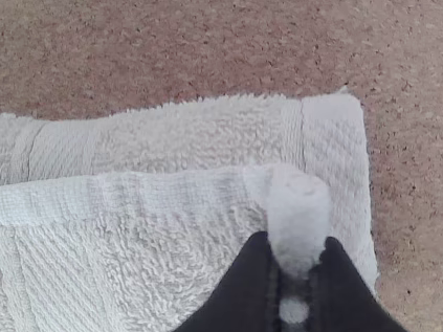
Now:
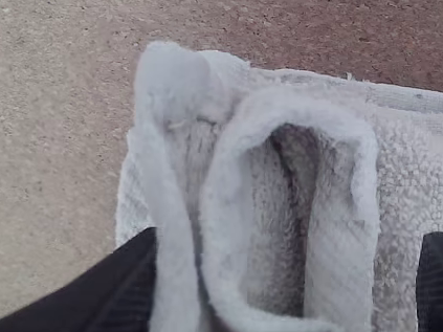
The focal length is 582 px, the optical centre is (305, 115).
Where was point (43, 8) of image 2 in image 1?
out of view
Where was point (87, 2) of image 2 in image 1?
out of view
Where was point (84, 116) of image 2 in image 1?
out of view
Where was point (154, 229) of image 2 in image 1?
on the gripper
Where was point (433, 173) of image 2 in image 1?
out of view
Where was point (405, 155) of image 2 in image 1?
out of view
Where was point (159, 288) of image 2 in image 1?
on the gripper
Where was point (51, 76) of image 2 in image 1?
out of view
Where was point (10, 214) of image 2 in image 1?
out of view
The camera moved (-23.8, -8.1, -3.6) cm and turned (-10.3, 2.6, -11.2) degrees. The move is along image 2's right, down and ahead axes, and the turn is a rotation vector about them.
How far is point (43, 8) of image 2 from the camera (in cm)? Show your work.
Same point in image 1: out of view, so can't triangulate
Estimated depth ≈ 13.4 cm
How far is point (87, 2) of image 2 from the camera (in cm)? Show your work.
Same point in image 1: out of view, so can't triangulate
Estimated depth ≈ 13.4 cm
